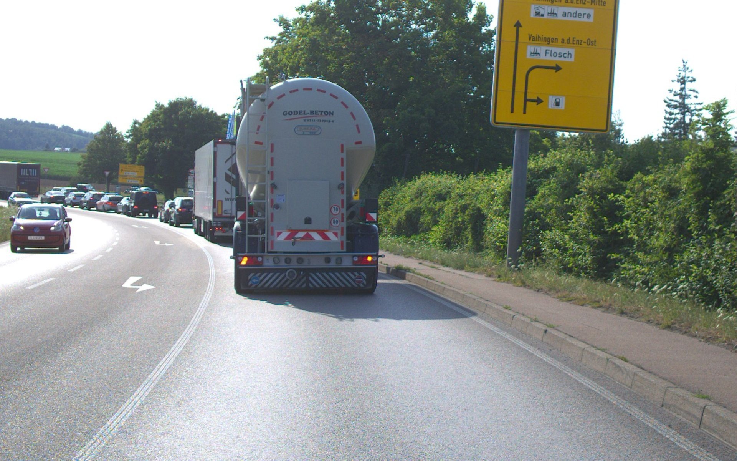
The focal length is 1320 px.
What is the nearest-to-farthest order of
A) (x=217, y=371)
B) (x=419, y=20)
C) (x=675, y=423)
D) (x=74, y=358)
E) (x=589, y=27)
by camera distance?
(x=675, y=423), (x=217, y=371), (x=74, y=358), (x=589, y=27), (x=419, y=20)

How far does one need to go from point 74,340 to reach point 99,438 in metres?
6.50

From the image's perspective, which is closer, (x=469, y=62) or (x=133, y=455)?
(x=133, y=455)

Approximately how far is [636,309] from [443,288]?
7.05 meters

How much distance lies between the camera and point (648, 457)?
8266 millimetres

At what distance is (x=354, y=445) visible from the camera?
8.56 metres

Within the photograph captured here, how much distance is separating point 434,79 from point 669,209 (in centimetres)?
4032

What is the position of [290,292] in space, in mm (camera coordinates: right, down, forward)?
(-1334, 1184, 23323)

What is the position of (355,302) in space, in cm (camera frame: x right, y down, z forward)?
(-17, 126, 2162)

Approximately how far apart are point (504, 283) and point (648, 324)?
27.5 ft

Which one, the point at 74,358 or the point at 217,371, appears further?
the point at 74,358

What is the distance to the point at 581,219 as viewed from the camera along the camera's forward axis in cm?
2450

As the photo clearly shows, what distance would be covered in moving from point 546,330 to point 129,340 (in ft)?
16.0

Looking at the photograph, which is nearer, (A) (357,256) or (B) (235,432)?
(B) (235,432)

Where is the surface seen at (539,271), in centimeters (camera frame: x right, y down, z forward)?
(314, 82, 2383)

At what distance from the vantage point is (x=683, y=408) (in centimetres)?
977

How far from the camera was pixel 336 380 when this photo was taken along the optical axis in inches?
464

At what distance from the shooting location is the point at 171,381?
1165 centimetres

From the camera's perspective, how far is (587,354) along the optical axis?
13.3 m

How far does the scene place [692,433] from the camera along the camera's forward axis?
30.3 feet

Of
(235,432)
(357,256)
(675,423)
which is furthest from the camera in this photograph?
(357,256)

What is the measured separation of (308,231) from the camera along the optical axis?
73.6ft

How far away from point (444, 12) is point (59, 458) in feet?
174
